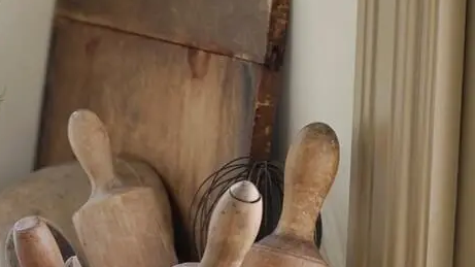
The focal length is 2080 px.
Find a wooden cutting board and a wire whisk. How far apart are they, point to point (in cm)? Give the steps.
Wooden cutting board: at (165, 69), depth: about 182.3 cm
Wire whisk: at (225, 180), depth: about 175.3 cm
Offset in the image plane: about 11.4 cm
Depth offset = 182.3 - 175.3 = 7.0 cm
Straight-line distance = sqrt(offset in the image plane^2 + depth offset^2) = sqrt(11.4^2 + 7.0^2) = 13.4 cm
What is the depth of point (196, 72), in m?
1.785
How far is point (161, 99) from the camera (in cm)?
182.9
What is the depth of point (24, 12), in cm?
198.2
